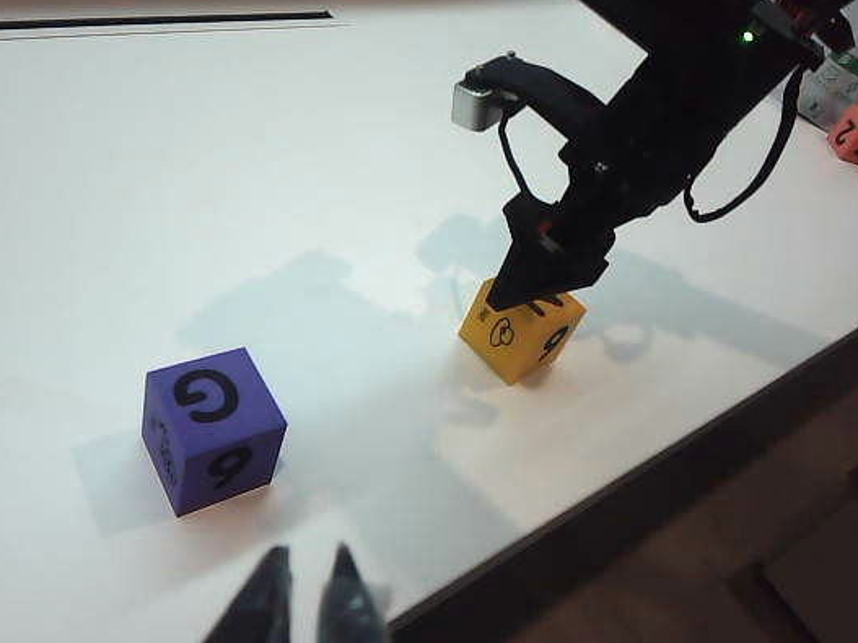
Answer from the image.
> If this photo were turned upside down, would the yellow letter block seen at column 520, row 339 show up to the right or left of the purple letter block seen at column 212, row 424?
left
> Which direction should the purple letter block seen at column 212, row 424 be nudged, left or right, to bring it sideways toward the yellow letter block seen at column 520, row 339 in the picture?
right
